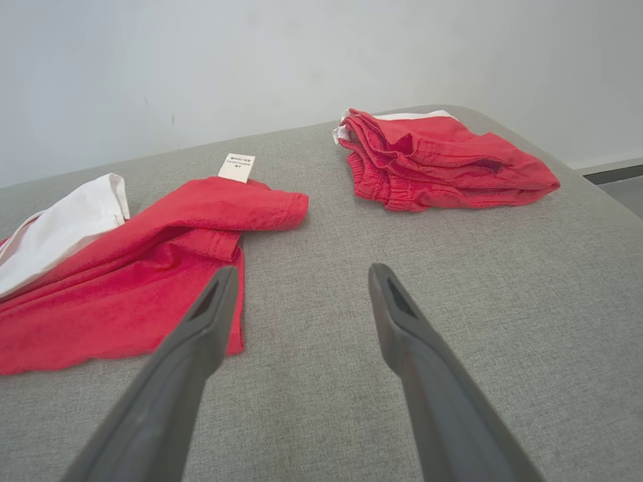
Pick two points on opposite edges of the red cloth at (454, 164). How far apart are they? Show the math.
Real size ≈ 17.8 cm
Edges: (348, 158), (549, 171)
Size in pixels = √((549 - 348)² + (171 - 158)²) = 201 px
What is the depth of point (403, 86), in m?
0.61
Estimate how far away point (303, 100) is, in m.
0.60
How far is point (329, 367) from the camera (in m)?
0.20
